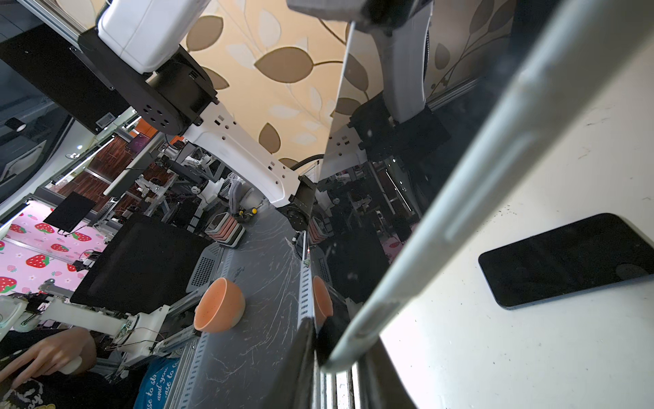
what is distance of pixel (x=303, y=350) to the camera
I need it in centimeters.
roughly 7.6cm
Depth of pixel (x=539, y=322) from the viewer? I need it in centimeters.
roughly 24.8cm
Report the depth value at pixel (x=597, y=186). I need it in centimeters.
roughly 27.9cm
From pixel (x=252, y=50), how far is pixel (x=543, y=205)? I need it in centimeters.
roughly 64.3cm
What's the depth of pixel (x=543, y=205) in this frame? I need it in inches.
roughly 12.0in
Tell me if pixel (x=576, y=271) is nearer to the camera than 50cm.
yep
